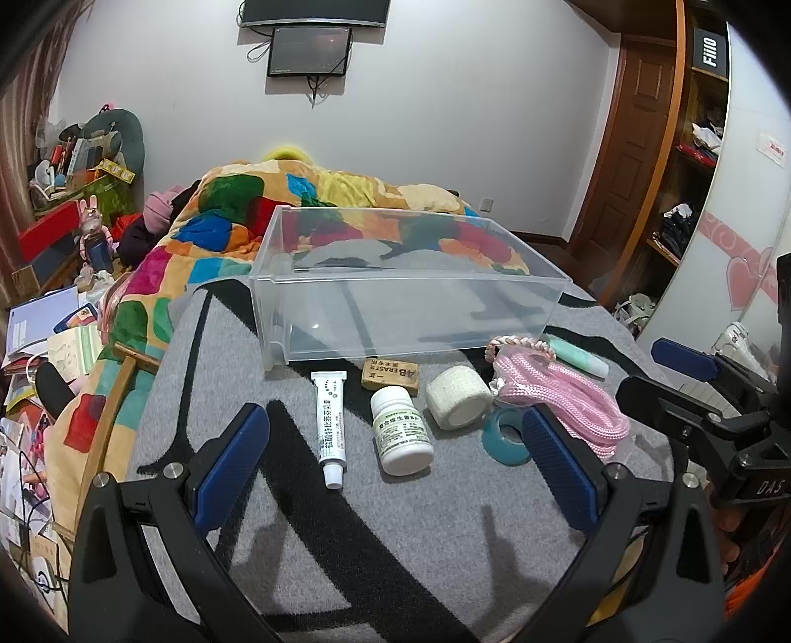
Q1. will need to grip the white pill bottle, how wide is it
(Unit: millimetres) Leave out the unit.
A1. 29

Q2. Please give distance of the white pill bottle located at (402, 429) from the ointment tube located at (330, 426). (Unit: millimetres) Leave out the unit.
A2. 45

